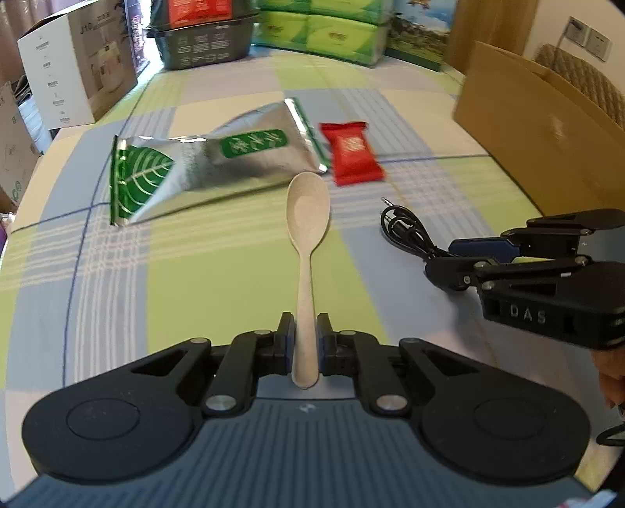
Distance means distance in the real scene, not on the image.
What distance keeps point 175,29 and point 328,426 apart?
0.525m

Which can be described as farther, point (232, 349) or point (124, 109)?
point (124, 109)

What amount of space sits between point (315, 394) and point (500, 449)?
119mm

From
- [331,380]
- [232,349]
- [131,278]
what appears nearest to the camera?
[232,349]

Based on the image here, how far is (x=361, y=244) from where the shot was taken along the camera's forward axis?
21.3 centimetres

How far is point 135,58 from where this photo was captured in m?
0.353

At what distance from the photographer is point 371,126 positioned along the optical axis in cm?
31.4

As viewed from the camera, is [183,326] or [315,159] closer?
[183,326]

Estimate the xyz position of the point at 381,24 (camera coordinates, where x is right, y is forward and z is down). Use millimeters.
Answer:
(131, 388, -392)

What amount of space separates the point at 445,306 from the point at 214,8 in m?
0.509

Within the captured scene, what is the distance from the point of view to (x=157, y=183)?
0.206m

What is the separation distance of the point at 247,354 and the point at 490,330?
0.175 m

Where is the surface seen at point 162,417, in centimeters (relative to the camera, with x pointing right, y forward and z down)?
(-3.2, 5.0, 3.7)

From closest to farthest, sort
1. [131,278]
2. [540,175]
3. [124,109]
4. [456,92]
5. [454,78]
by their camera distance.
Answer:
1. [131,278]
2. [540,175]
3. [124,109]
4. [456,92]
5. [454,78]

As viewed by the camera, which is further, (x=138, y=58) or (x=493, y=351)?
(x=138, y=58)

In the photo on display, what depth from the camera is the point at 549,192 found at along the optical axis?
23.3cm

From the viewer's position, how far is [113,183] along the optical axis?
0.203 metres

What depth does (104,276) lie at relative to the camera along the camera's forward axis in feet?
0.591

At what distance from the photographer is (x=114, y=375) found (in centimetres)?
6.0

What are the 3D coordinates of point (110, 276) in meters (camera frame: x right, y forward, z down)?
(-0.146, 0.181, 0.021)

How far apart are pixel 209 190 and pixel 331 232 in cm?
10.2

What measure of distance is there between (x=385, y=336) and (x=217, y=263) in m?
0.122

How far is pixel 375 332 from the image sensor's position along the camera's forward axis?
17.2cm
